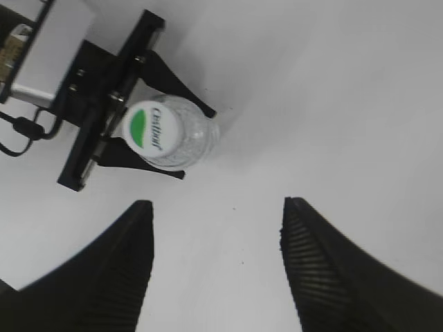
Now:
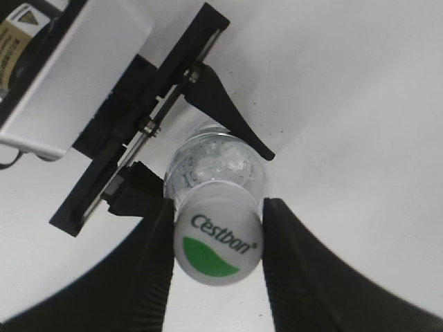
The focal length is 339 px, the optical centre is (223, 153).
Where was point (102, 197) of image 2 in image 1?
[93, 159]
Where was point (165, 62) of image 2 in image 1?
[121, 52]
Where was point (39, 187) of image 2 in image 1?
[49, 182]
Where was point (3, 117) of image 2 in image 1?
[13, 75]
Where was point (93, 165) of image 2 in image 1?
[81, 132]
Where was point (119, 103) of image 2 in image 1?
[90, 79]
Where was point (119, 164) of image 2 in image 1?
[102, 134]
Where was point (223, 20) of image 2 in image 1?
[159, 19]
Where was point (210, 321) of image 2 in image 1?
[202, 273]
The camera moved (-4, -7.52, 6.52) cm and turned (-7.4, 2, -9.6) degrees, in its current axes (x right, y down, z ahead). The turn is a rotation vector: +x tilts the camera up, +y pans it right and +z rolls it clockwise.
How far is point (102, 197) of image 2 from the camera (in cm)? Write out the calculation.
Same point in image 1: (93, 159)
Lens distortion: small
Corrected for the turn = (93, 159) rotated by (7.4, -2, 9.6) degrees = (82, 92)
Disparity in y = 92 − 197 = -105 px
Pixels from centre = 92 − 153 = -61 px
Depth = (focal length × move down − pixels from centre × move ahead) ÷ disparity = (339 × (-7.52) − (-61) × 6.52) ÷ (-105) = (-2549.28 − (-397.72)) ÷ (-105) = -2151.56 ÷ (-105) = 20.5 cm
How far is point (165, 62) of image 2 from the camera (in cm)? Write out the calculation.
Same point in image 1: (121, 52)
Lens distortion: small
Corrected for the turn = (121, 52) rotated by (7.4, -2, 9.6) degrees = (126, -17)
Disparity in y = -17 − 62 = -79 px
Pixels from centre = -17 − 153 = -170 px
Depth = (focal length × move down − pixels from centre × move ahead) ÷ disparity = (339 × (-7.52) − (-170) × 6.52) ÷ (-79) = (-2549.28 − (-1108.4)) ÷ (-79) = -1440.88 ÷ (-79) = 18.2 cm
